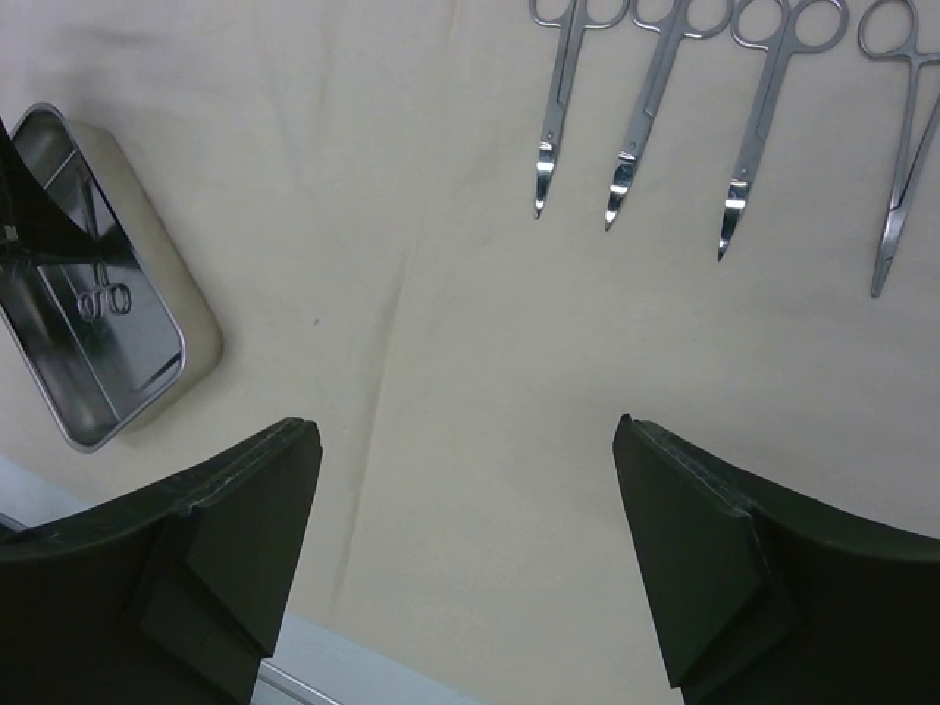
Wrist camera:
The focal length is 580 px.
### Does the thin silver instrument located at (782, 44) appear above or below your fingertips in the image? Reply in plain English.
In the image, the thin silver instrument located at (782, 44) is above the fingertips.

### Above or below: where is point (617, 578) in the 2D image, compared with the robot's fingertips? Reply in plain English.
Point (617, 578) appears below the robot's fingertips in the 2D image.

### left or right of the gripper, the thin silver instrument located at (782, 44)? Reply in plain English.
Right, that's it.

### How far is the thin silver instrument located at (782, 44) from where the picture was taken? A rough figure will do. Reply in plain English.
Estimated at 289 mm.

